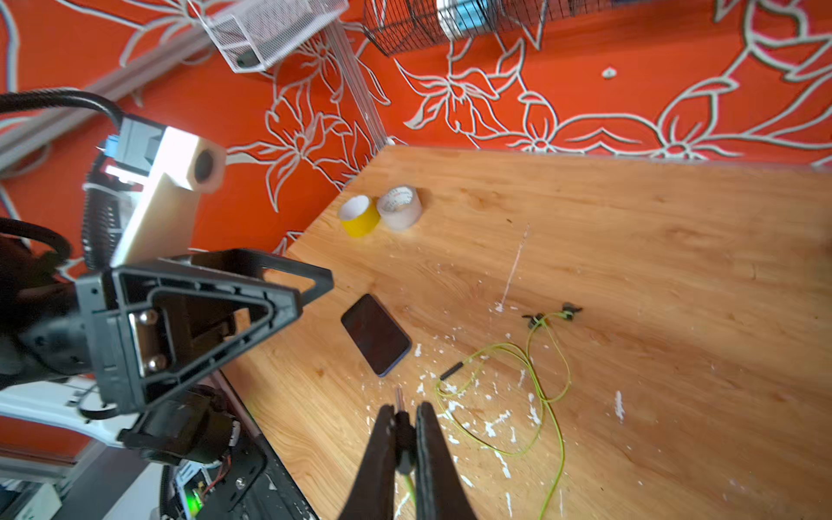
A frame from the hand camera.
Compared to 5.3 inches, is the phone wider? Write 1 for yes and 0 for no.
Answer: 0
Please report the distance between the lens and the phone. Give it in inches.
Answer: 18.9 inches
